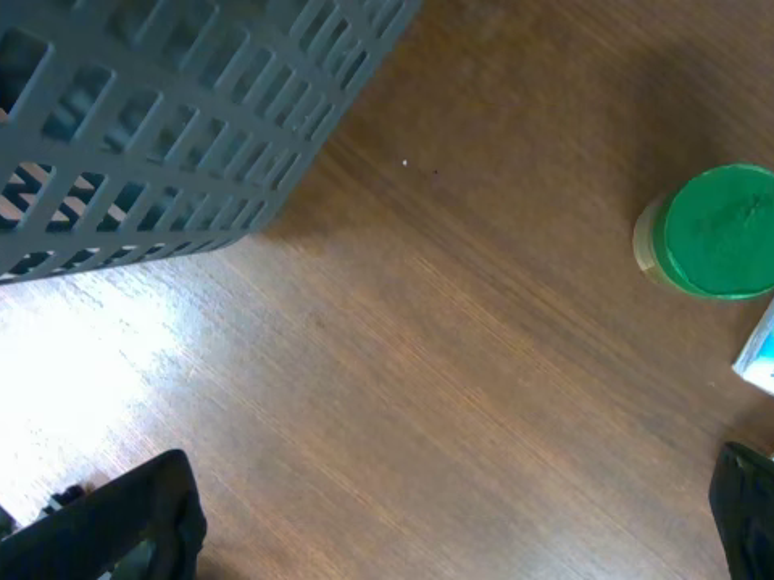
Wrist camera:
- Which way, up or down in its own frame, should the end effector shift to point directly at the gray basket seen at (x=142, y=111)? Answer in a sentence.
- In the end effector's frame, the vertical direction toward the gray basket seen at (x=142, y=111) is up.
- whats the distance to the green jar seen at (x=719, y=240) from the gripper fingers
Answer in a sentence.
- The separation between the fingertips and the green jar seen at (x=719, y=240) measures 8.3 in.
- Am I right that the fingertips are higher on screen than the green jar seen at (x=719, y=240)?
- No.
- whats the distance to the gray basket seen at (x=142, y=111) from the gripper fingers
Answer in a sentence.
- The separation between the fingertips and the gray basket seen at (x=142, y=111) measures 6.9 in.
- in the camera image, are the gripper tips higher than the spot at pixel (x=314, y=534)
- Yes.
